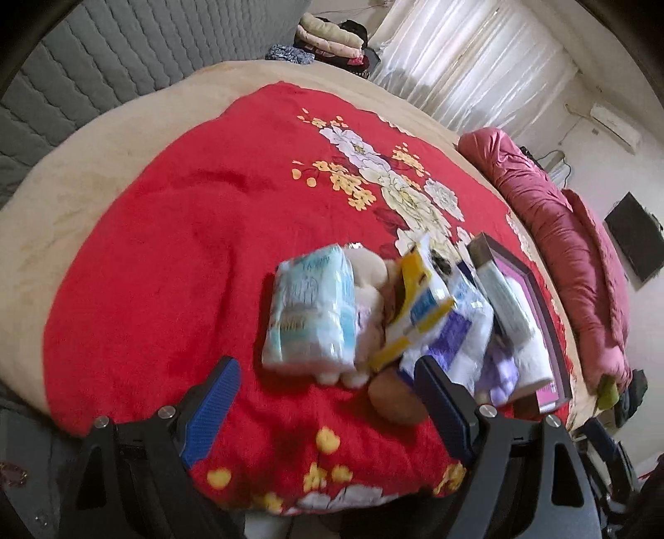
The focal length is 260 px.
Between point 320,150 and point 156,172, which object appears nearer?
point 156,172

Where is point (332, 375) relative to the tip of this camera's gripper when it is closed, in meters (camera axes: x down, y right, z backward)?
(0.020, 0.002, -0.029)

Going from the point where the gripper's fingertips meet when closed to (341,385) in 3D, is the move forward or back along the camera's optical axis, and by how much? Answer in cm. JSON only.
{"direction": "forward", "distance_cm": 4.1}

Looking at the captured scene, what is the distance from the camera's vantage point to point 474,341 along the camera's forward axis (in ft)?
0.518

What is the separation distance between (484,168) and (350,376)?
1237mm

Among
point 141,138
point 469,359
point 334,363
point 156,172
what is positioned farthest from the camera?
point 141,138

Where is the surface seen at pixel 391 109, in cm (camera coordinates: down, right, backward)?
(-75.4, 26.1, -84.4)

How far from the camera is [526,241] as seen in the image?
65.1 cm

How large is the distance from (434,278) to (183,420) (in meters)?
0.153

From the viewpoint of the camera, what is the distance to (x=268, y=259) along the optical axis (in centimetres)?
19.4

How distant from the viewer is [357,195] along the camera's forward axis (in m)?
0.308

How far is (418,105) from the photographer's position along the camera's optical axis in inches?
83.71

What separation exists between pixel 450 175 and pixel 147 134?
0.670 m

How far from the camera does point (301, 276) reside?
156 millimetres

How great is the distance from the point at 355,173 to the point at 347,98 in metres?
0.513

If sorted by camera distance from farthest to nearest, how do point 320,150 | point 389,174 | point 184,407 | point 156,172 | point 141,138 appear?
point 389,174
point 320,150
point 141,138
point 156,172
point 184,407

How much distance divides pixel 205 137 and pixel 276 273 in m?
0.220

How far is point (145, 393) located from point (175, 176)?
19.7cm

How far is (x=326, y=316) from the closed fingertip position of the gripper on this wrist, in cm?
2.2

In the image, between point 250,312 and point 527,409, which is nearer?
point 250,312

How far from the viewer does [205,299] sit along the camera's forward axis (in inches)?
6.06

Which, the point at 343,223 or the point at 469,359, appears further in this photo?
the point at 343,223

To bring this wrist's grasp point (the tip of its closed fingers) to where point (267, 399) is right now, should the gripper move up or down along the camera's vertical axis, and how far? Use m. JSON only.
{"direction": "down", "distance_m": 0.032}

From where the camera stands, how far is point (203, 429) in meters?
0.071

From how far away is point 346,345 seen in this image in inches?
5.36

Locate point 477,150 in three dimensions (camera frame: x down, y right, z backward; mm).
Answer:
(-666, 708, -929)

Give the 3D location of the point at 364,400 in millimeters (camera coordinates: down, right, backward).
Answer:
(80, 25, -172)
